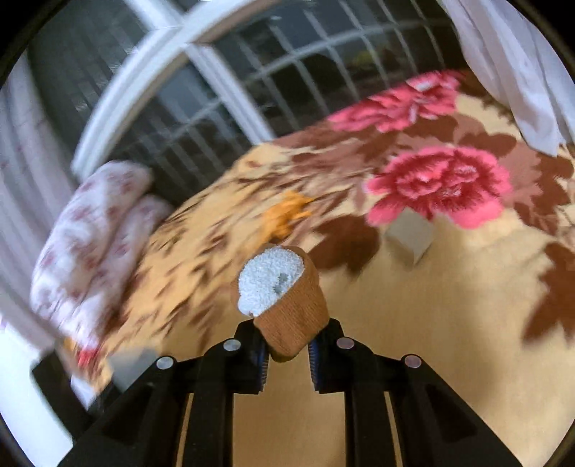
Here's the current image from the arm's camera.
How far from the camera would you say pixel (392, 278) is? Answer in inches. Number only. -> 7
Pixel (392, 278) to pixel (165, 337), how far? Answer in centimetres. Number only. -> 31
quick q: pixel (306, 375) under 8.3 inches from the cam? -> yes
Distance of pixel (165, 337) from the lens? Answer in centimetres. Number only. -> 27
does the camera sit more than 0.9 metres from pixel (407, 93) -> no
